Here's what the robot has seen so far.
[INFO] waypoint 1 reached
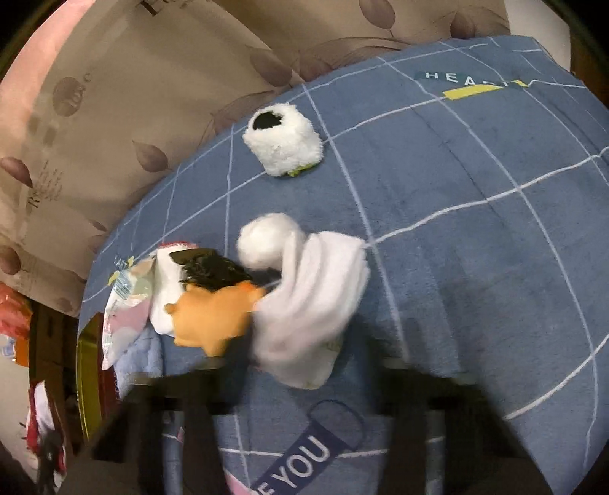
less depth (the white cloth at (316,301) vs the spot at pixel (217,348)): the white cloth at (316,301)
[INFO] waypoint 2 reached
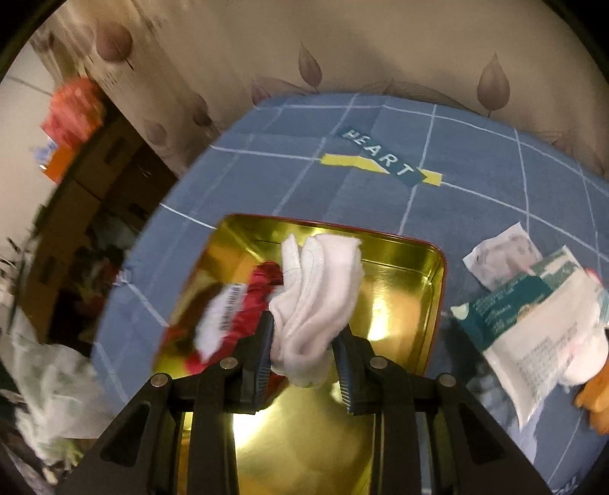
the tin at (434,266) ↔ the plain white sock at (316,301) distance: 3.2 inches
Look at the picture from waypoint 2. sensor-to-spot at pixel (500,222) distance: 6.1 inches
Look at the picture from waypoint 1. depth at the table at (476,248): 4.5 inches
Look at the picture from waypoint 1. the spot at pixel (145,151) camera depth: 12.5 inches
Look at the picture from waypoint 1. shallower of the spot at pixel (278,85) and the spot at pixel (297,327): the spot at pixel (297,327)
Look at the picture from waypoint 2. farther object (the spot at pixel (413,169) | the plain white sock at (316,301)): the spot at pixel (413,169)
